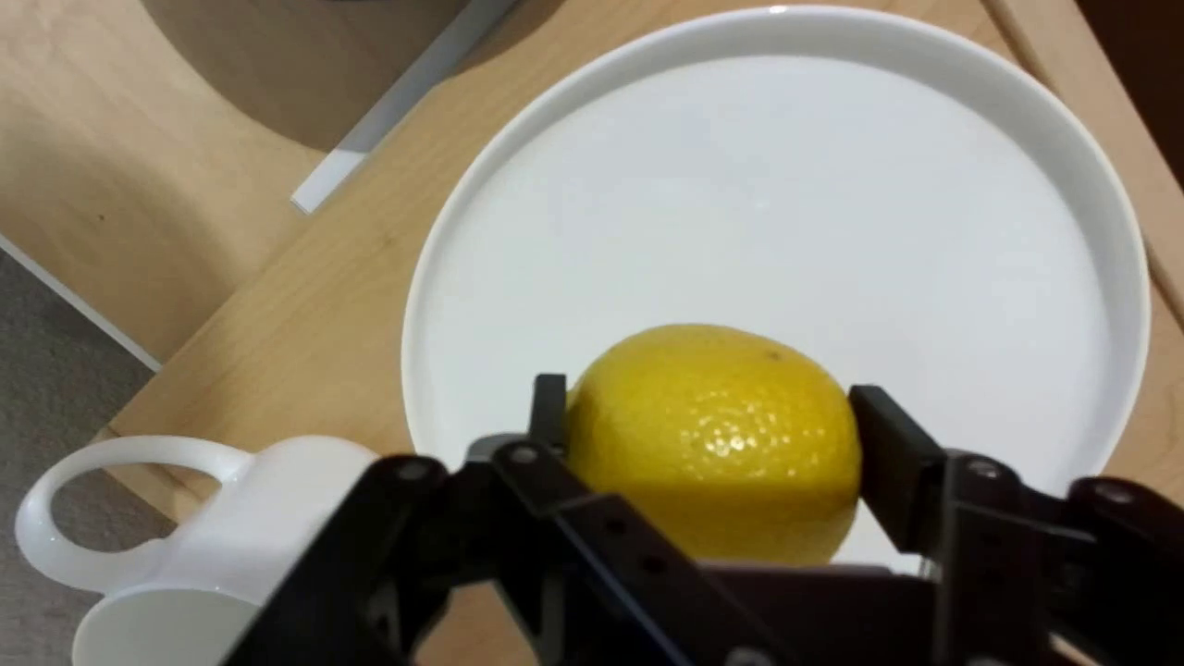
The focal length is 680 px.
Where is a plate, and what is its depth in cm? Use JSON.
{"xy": [799, 177], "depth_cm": 23.4}
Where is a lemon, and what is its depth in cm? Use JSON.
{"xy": [713, 419], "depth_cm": 13.9}
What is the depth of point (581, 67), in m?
0.210
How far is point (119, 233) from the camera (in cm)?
29.9
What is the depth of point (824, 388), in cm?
15.1
